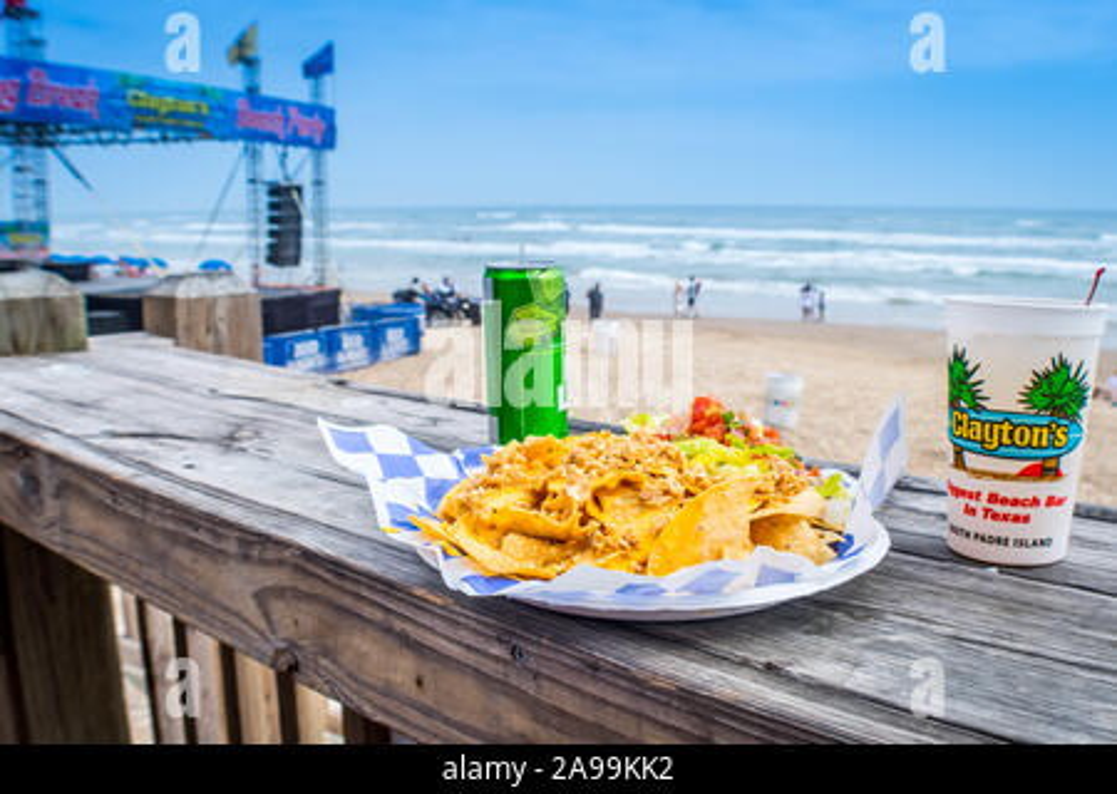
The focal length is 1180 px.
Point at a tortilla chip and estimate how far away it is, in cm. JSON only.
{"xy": [706, 529], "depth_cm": 58.3}
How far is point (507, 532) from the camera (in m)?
0.62
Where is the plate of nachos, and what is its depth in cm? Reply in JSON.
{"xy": [634, 512], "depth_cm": 62.3}
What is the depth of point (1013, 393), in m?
0.64
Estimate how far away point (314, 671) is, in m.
0.66
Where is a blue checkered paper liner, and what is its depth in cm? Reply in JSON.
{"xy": [601, 589], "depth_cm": 56.5}
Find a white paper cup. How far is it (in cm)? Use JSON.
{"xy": [1016, 423], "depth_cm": 63.4}
